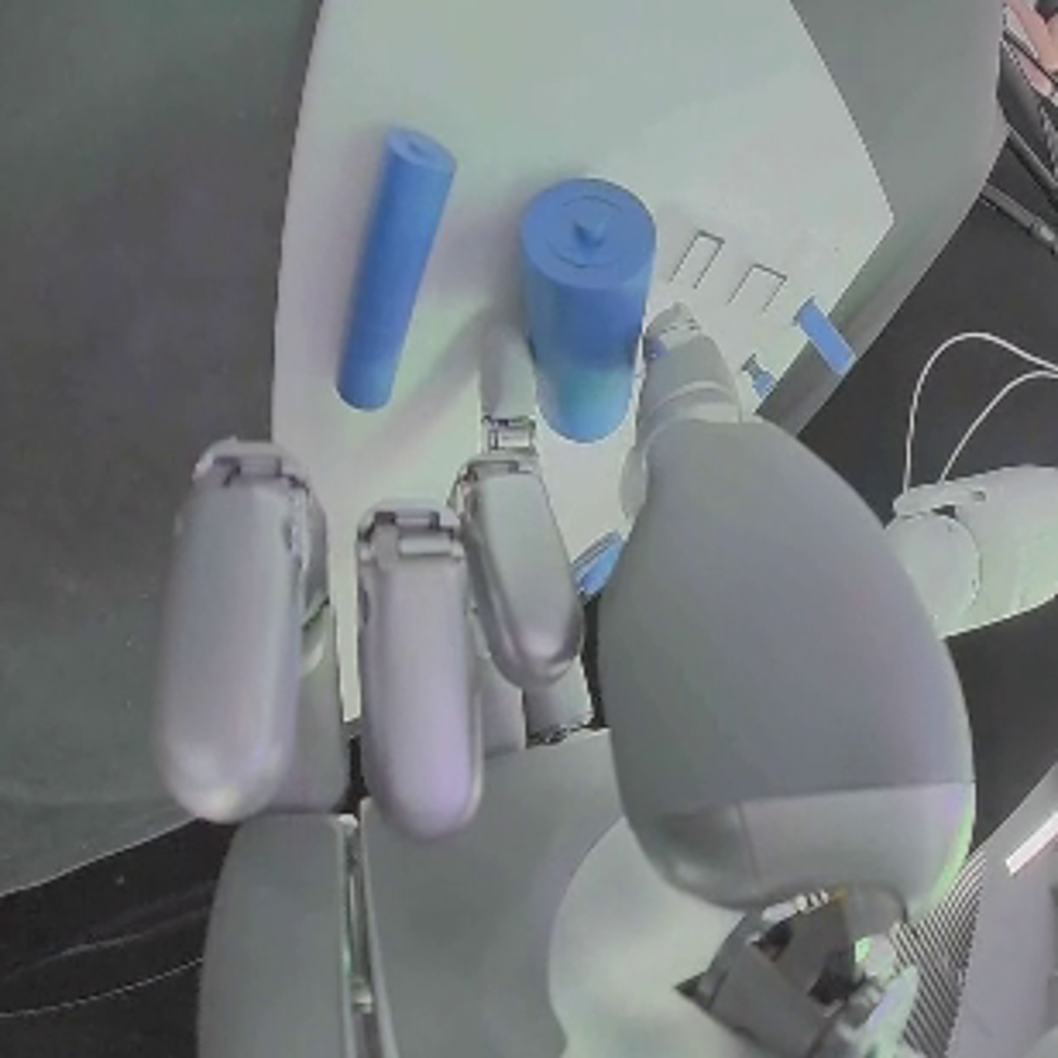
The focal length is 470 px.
- The blue cylinder at pixel (417,176) length? Give it in millimeters. Use a full sentence.
- Tip to tip, the blue cylinder at pixel (417,176) measures about 49 millimeters.
- how far away is the blue cylinder at pixel (417,176) from the camera in this shot
Give it in millimeters. Use a full sentence.
- The camera sees the blue cylinder at pixel (417,176) at a depth of 73 millimeters.
